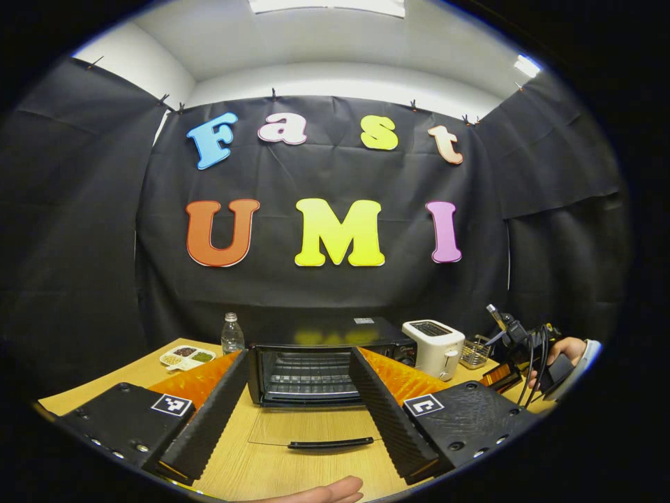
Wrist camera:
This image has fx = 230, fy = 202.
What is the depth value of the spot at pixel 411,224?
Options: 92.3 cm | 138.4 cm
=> 92.3 cm
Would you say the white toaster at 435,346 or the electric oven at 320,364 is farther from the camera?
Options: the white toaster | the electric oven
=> the electric oven
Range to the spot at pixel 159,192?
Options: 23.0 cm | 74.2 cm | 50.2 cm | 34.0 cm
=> 74.2 cm
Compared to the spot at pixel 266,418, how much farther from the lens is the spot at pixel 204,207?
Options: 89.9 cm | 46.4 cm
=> 46.4 cm
